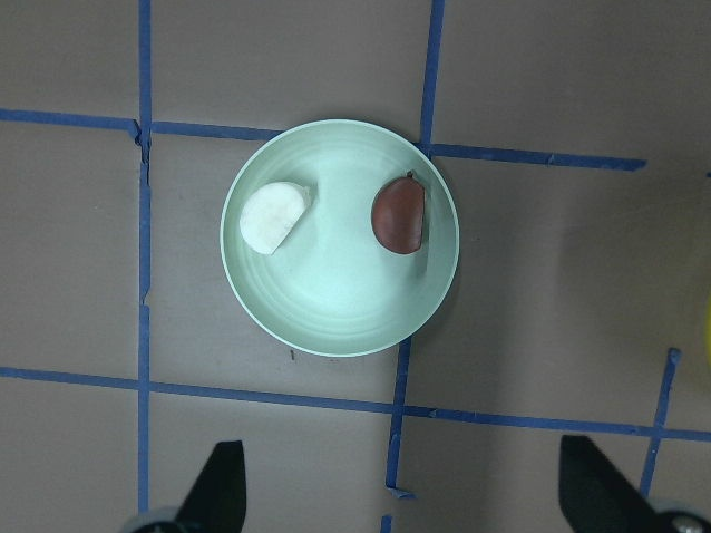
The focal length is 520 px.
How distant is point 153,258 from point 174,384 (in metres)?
0.121

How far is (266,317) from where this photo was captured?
45.2cm

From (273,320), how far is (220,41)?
0.239m

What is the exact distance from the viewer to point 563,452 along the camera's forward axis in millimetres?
144

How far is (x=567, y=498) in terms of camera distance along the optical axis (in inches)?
5.58

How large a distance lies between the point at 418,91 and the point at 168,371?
0.339 meters

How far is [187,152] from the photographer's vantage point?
449 mm

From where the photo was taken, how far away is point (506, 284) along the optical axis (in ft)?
1.503

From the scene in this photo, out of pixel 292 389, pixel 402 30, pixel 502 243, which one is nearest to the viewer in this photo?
pixel 402 30

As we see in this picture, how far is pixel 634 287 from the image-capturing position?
0.453m

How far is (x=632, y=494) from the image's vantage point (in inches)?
4.52

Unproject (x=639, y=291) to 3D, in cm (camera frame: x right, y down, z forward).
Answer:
(25.0, 2.2, 45.4)

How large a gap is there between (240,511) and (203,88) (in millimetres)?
380

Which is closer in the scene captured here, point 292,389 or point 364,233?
point 364,233

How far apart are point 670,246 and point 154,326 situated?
46.6 centimetres

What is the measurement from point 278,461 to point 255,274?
18.8 centimetres

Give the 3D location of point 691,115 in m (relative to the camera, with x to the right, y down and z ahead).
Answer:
(0.278, -0.125, 0.424)

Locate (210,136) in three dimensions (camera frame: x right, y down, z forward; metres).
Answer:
(-0.125, -0.112, 0.446)

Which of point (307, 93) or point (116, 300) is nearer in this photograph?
point (307, 93)

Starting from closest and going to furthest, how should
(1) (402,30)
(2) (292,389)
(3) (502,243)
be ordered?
(1) (402,30) < (3) (502,243) < (2) (292,389)

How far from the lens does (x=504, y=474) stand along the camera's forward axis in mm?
493

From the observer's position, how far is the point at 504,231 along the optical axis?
45.0 cm

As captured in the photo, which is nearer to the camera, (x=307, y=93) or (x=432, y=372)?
(x=307, y=93)
